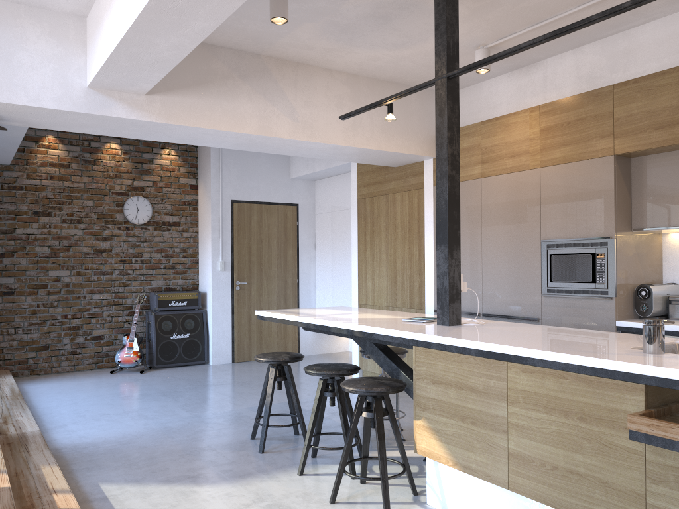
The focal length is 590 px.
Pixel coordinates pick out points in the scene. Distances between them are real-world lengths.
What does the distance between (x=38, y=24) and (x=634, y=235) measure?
4.16 metres

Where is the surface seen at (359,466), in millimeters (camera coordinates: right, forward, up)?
(122, 3675, -1267)

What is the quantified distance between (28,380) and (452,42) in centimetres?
585

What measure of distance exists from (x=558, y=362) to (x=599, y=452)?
0.35m

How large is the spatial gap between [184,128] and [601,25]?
298cm

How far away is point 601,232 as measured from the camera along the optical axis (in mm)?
4058

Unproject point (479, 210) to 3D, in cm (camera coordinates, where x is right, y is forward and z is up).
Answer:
(119, 501, 45)

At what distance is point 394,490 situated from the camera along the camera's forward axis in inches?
129

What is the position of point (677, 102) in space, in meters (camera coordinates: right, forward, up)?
(2.09, 3.63, 1.00)

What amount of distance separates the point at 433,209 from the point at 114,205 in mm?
4121

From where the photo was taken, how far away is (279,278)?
316 inches

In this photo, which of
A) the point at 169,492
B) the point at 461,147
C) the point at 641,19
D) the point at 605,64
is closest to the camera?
the point at 169,492

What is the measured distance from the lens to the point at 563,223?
4.31 m

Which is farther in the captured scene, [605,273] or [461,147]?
[461,147]

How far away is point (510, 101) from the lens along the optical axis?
4909 millimetres

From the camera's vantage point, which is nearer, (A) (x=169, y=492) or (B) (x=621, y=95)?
(A) (x=169, y=492)

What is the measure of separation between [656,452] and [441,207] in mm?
1753

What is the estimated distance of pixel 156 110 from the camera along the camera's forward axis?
13.3 ft

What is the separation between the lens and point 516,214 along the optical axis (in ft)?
15.3

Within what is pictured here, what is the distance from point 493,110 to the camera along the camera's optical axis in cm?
508

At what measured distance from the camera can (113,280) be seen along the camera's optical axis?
24.0 ft

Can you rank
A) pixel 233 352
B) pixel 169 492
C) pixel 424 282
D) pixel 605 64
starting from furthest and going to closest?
1. pixel 233 352
2. pixel 424 282
3. pixel 605 64
4. pixel 169 492

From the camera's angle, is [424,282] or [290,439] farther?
[424,282]
